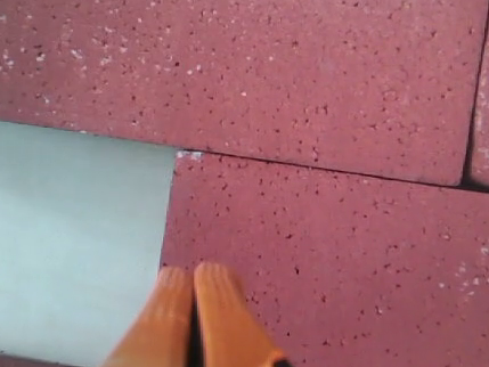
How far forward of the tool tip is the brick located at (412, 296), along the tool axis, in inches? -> Estimated 3.3in.
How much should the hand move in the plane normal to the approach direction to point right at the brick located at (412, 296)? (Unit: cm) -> Go 8.4cm right and 5.5cm down.
